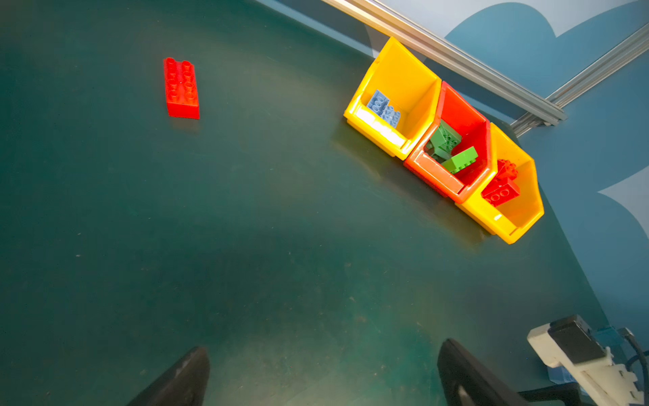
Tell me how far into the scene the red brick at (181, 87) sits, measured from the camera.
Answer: The depth is 260 millimeters.
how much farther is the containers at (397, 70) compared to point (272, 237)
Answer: That's about 170 millimeters.
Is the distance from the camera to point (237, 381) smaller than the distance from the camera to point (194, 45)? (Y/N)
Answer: Y
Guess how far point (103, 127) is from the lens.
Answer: Point (103, 127) sits about 231 millimeters away.
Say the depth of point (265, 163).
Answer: Approximately 292 millimeters.
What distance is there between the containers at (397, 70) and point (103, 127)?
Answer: It comes to 452 millimeters.
